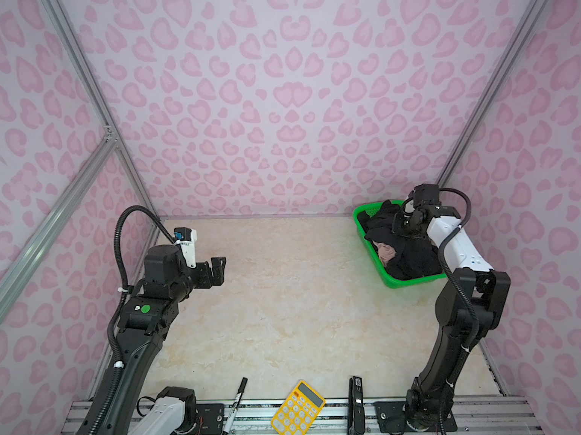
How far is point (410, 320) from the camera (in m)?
0.932
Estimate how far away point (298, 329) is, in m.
0.913
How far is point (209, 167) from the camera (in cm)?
108.3
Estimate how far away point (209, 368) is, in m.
0.837
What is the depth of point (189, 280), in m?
0.616
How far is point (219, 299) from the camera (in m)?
0.983
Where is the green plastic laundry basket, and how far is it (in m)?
(370, 209), 1.143 m
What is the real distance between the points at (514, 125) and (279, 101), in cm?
68.8
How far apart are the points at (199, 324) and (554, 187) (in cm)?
105.2
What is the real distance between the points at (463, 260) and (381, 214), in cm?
55.5
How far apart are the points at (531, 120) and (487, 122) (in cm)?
16.4
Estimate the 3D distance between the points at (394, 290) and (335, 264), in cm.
22.1
